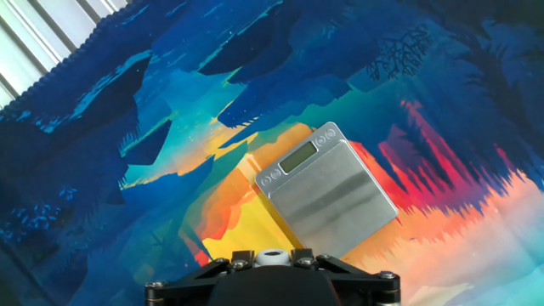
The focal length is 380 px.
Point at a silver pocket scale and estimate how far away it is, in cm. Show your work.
Position in the image: (333, 205)
Opposite edges: (292, 148), (361, 242)
Span in the image = √((361 - 292)² + (242 - 148)²) = 117 px
True span ≈ 12.8 cm
Distance from the camera = focal length · true span / span in the image = 380 · 12.8 / 117 = 41.6 cm
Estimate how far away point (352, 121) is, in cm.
42.9
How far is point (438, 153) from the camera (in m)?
0.435
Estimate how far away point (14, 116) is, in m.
0.421
